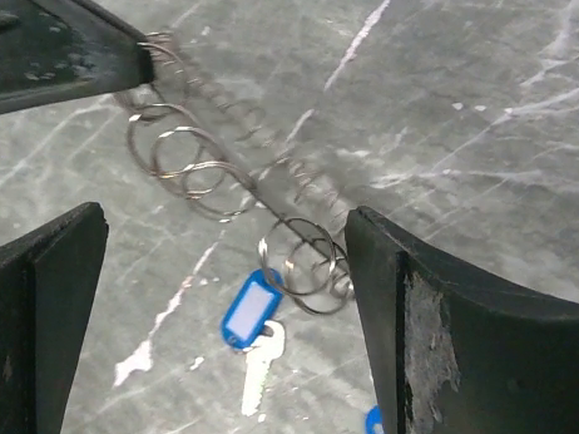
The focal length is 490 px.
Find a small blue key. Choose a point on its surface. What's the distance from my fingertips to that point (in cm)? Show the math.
Where the fingertips would meet: pixel (233, 210), depth ~ 14.9 cm
Small blue key: pixel (257, 299), depth ~ 27.9 cm
Forward = object depth - fingertip depth = 27.9 - 14.9 = 13.0 cm
Right of the fingertips ~ 1.1 cm
Down from the fingertips ~ 6.5 cm
Distance = sqrt(forward**2 + right**2 + down**2) = sqrt(13.0**2 + 1.1**2 + 6.5**2) = 14.6 cm
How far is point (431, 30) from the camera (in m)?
0.273
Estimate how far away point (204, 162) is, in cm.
32.0
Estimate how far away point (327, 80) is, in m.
0.295
